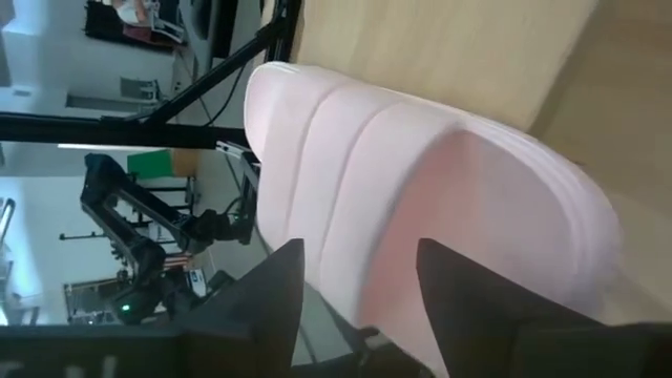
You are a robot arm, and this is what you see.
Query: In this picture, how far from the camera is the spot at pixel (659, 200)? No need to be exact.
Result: 20 centimeters
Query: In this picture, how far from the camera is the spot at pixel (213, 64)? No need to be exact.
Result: 90 centimeters
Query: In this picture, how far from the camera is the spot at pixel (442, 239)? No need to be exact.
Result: 12 centimeters
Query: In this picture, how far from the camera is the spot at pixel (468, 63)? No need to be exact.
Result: 14 centimeters
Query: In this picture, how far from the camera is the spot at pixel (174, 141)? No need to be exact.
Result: 60 centimeters
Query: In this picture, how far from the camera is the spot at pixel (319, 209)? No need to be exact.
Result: 14 centimeters
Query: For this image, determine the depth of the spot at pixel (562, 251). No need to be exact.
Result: 9 centimeters
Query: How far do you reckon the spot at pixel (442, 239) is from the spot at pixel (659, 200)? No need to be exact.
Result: 17 centimeters
